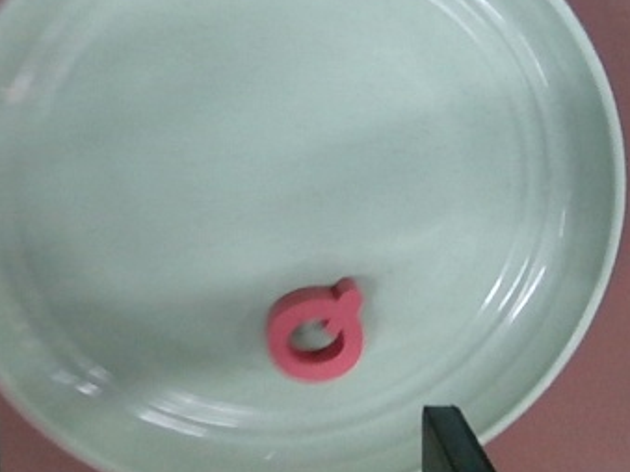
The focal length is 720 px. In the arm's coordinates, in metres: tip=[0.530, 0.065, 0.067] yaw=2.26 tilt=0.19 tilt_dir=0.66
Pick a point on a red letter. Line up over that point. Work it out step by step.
Red letter: pixel (313, 327)
Where the gripper would land: (222, 274)
Gap right in the image ≈ 0.030 m
Gap up in the image ≈ -0.020 m
Image right, in the arm's axes = (cos(yaw), sin(yaw)) = (cos(2.26), sin(2.26)) = (-0.636, 0.772)
Image up, in the arm's axes = (-sin(yaw), cos(yaw)) = (-0.772, -0.636)
Move = gap right · image right + gap up · image up = 0.030 · (-0.636, 0.772) + (-0.020) · (-0.772, -0.636) = (-0.004, 0.036) m
Goal = tip + move = (0.530, 0.065) + (-0.004, 0.036) = (0.526, 0.101) m
Distance to move = √((-0.004)² + 0.036²) = 0.036 m
Lined up before the move (within 0.02 m)? 0.036 ≥ 0.02, so no
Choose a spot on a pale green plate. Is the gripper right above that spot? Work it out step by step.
Pale green plate: pixel (216, 80)
Where the gripper would land: (222, 274)
Gap right in the image ≈ 0.000 m
Gap up in the image ≈ 0.063 m
Image right, in the arm's axes = (cos(yaw), sin(yaw)) = (cos(2.26), sin(2.26)) = (-0.636, 0.772)
Image up, in the arm's axes = (-sin(yaw), cos(yaw)) = (-0.772, -0.636)
Move = gap right · image right + gap up · image up = 0.000 · (-0.636, 0.772) + 0.063 · (-0.772, -0.636) = (-0.049, -0.040) m
Goal = tip + move = (0.530, 0.065) + (-0.049, -0.040) = (0.481, 0.025) m
Distance to move = √((-0.049)² + (-0.040)²) = 0.063 m
Lined up (within 0.02 m)? 0.063 ≥ 0.02, so no
